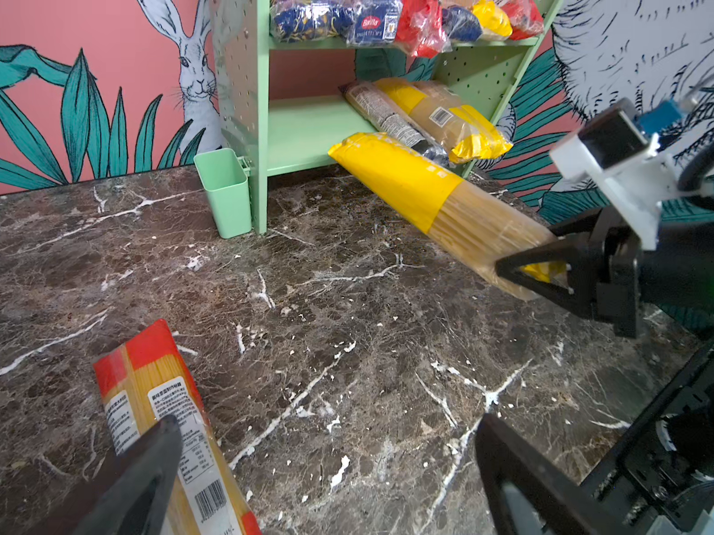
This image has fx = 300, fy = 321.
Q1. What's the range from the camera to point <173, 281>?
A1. The camera is 0.410 m from point <173, 281>.

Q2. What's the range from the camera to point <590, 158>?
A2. The camera is 0.226 m from point <590, 158>.

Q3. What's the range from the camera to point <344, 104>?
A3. The camera is 0.579 m from point <344, 104>.

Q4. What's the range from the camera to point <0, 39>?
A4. The camera is 0.348 m from point <0, 39>.

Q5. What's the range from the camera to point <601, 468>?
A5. The camera is 0.396 m from point <601, 468>.

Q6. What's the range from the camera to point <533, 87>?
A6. The camera is 0.721 m from point <533, 87>.

